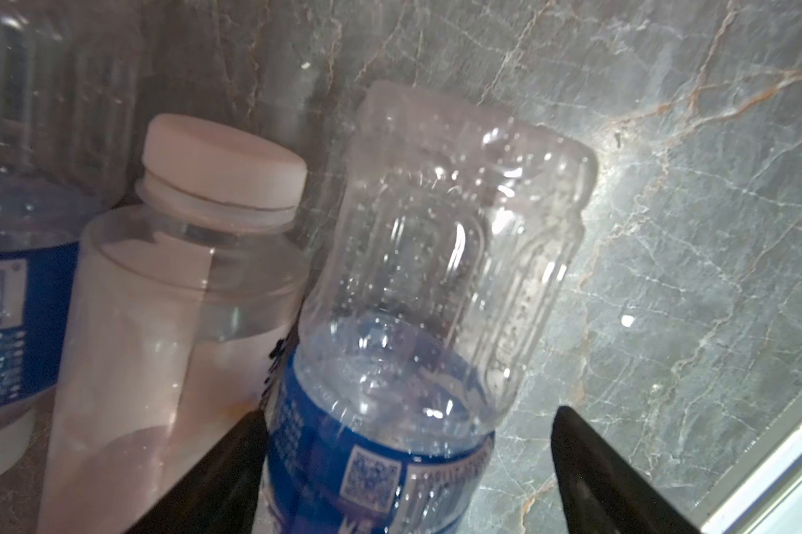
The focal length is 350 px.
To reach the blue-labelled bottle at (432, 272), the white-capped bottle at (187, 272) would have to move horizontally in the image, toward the right.
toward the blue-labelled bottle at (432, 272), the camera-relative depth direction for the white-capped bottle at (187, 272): farther
